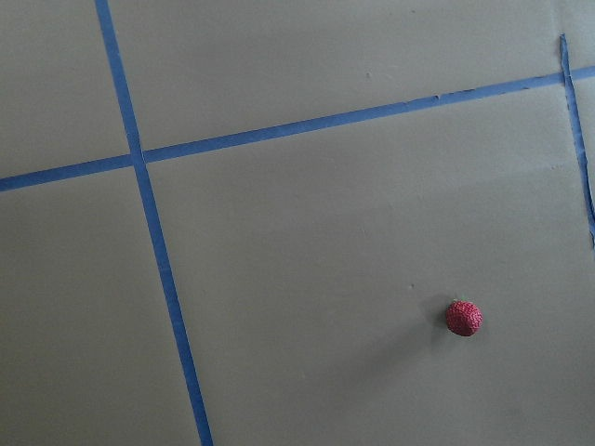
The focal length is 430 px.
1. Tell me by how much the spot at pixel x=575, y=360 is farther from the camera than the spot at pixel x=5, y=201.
about 8.2 cm
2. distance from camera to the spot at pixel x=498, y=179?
about 40.0 cm
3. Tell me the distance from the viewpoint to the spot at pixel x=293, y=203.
about 37.0 cm
